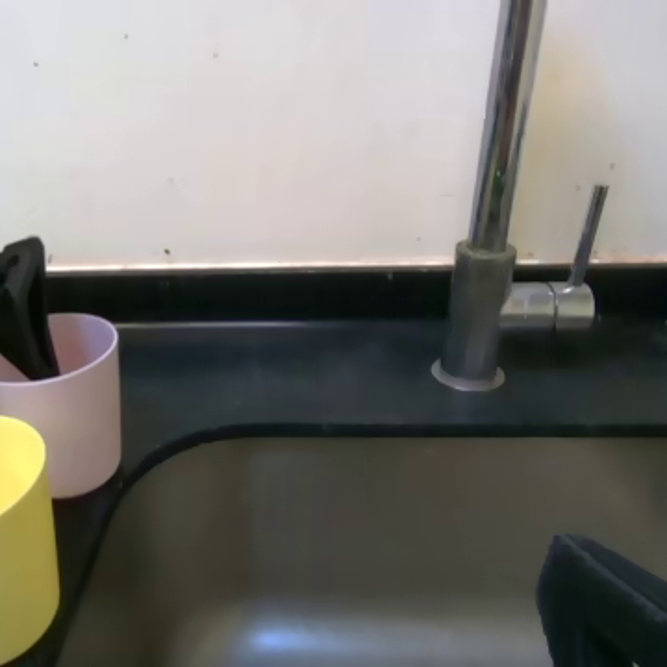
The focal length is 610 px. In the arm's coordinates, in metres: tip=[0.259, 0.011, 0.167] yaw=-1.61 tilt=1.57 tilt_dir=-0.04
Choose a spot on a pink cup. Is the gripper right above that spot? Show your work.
Pink cup: pixel (73, 397)
Spot straight below the gripper: below the image
Gap right in the image ~ -0.096 m
Gap up in the image ~ 0.180 m
Image right, in the arm's axes = (cos(yaw), sin(yaw)) = (cos(-1.61), sin(-1.61)) = (-0.039, -0.999)
Image up, in the arm's axes = (-sin(yaw), cos(yaw)) = (0.999, -0.039)
Move = gap right * image right + gap up * image up = -0.096 * (-0.039, -0.999) + 0.180 * (0.999, -0.039) = (0.184, 0.089) m
Target = tip + move = (0.259, 0.011) + (0.184, 0.089) = (0.443, 0.100) m
Length of the move = sqrt(0.184**2 + 0.089**2) = 0.204 m
Lined up (within 0.02 m)? 0.204 >= 0.02, so no
